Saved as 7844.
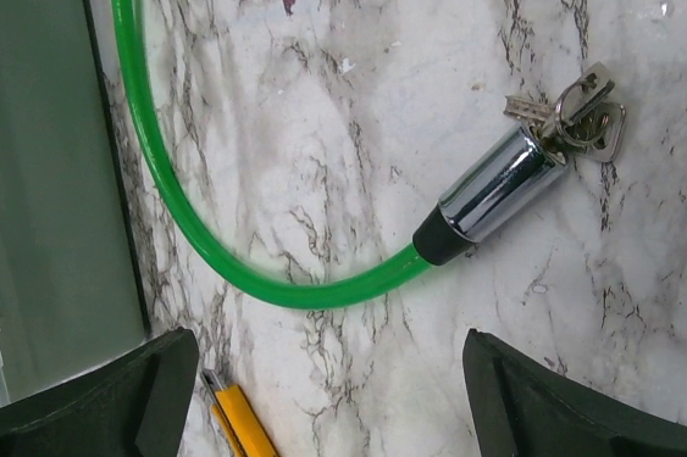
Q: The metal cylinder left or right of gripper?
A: right
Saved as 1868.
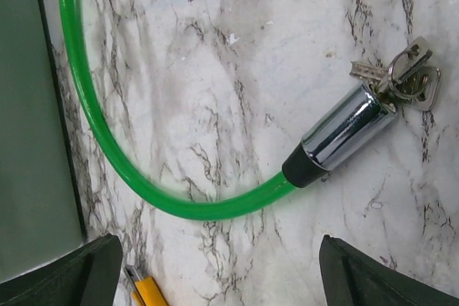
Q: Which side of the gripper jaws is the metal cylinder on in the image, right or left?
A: right
